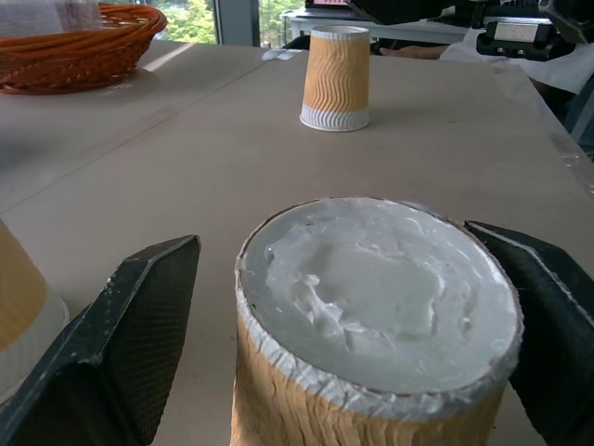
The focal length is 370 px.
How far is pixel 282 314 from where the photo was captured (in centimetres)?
6.4

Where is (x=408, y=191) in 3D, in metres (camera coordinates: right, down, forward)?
(0.080, -0.023, 0.261)

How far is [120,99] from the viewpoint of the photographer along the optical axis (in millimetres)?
416

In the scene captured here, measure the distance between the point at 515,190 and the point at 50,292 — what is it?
291 millimetres

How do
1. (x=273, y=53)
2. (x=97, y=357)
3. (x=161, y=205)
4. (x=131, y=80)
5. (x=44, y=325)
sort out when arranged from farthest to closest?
(x=273, y=53) > (x=131, y=80) > (x=161, y=205) > (x=44, y=325) > (x=97, y=357)

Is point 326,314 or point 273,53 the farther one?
point 273,53

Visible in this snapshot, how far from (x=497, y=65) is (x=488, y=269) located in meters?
0.650

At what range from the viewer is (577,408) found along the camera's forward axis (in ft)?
0.203

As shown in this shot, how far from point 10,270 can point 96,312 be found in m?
0.097

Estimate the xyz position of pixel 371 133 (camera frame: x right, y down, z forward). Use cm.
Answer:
(7.0, -8.6, 34.6)

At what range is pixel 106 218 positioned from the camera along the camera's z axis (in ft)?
0.758

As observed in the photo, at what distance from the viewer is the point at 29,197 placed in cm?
25.0

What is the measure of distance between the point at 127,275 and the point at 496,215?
23.4 centimetres

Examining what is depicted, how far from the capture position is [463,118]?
0.380 meters

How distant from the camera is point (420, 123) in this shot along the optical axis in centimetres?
36.9

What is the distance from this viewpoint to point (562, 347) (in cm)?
6.3

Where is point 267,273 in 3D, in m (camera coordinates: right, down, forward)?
(-0.006, 0.010, 0.071)

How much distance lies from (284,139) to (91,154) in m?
0.164

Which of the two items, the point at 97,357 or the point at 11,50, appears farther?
the point at 11,50

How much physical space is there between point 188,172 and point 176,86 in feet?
0.771

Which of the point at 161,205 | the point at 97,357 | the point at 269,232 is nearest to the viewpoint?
the point at 97,357

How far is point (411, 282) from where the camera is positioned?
0.230 feet

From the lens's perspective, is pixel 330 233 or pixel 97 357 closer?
pixel 97 357
